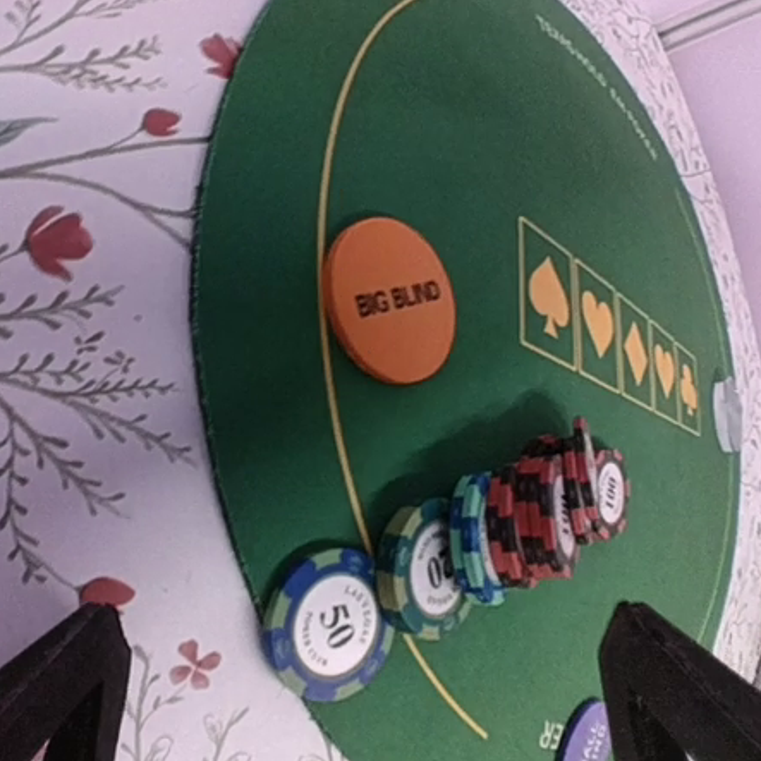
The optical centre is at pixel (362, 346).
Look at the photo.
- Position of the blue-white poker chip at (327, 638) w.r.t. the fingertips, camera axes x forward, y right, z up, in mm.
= 37, -9, -19
